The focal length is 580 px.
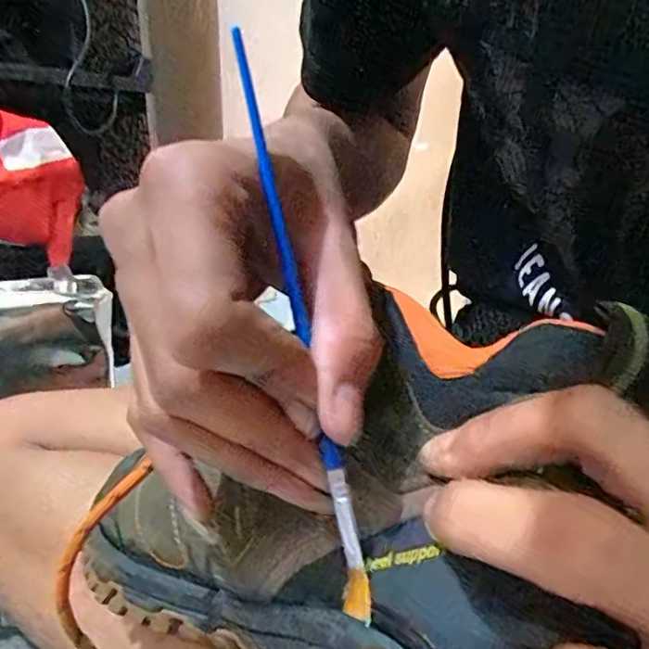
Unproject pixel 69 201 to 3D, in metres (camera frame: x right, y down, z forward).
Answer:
(-0.373, -0.180, 0.852)

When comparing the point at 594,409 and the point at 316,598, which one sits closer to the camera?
the point at 594,409

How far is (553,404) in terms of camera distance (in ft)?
0.446

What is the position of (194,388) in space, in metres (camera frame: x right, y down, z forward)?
(-0.034, 0.017, 0.150)

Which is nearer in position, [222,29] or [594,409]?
[594,409]

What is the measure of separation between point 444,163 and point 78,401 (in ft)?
1.071

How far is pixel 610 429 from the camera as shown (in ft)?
0.421

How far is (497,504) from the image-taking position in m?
0.123

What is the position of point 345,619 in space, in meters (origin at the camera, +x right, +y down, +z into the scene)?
(0.006, 0.079, 0.156)

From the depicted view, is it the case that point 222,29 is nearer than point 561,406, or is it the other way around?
point 561,406

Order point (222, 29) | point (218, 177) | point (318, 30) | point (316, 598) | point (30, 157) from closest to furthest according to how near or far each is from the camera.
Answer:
point (218, 177), point (316, 598), point (318, 30), point (30, 157), point (222, 29)

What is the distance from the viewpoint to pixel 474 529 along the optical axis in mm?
124

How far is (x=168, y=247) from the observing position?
145 millimetres

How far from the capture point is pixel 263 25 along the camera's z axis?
1.126m

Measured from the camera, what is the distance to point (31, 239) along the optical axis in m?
0.804

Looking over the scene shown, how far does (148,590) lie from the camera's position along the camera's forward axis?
23.1 centimetres

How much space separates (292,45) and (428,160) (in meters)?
0.863

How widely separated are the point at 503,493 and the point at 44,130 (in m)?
0.823

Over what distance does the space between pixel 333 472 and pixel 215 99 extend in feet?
3.435

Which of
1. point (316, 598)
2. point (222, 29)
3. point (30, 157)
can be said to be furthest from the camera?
point (222, 29)

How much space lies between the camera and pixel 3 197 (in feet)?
2.441

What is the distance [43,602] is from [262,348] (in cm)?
26.7

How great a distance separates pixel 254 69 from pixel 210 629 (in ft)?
3.524
